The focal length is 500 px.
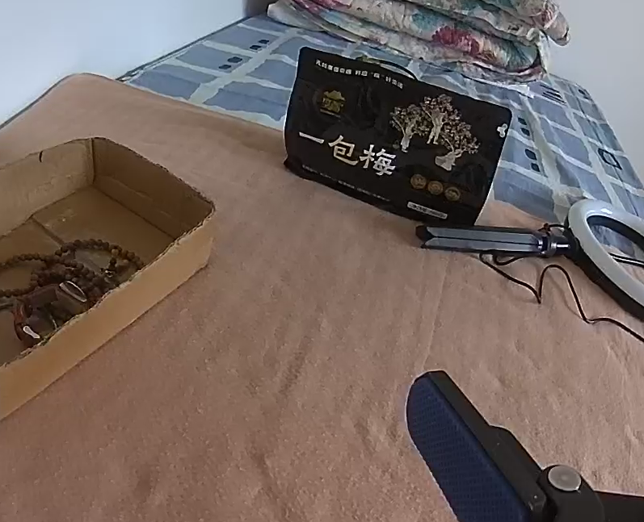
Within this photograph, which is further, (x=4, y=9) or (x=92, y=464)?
(x=4, y=9)

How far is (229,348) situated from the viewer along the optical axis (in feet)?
1.22

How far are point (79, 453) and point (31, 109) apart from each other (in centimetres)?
48.4

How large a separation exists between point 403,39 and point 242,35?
0.39m

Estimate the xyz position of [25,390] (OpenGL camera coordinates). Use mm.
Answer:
(-187, -89, -274)

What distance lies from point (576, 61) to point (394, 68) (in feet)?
2.74

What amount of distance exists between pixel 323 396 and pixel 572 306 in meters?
0.33

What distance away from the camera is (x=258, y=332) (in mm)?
392

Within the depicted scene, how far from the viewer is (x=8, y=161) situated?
47.4 cm

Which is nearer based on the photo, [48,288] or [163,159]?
[48,288]

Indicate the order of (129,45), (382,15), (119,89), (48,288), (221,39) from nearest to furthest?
(48,288) → (119,89) → (129,45) → (221,39) → (382,15)

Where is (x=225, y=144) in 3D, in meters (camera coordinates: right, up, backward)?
(-0.116, 0.144, -0.594)

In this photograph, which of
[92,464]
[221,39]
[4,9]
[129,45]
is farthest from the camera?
[221,39]

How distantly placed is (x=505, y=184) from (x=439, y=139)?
0.860 ft

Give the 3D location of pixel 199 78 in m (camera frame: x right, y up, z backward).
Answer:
(-0.198, 0.307, -0.776)

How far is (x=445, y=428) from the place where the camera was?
0.10 meters

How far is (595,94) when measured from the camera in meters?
1.45

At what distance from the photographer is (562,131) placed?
1008mm

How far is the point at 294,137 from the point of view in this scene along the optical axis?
54.8cm

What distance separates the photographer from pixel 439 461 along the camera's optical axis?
102 millimetres

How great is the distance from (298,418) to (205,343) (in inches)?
3.67

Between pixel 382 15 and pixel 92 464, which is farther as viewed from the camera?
pixel 382 15

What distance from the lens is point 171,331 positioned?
0.37 m
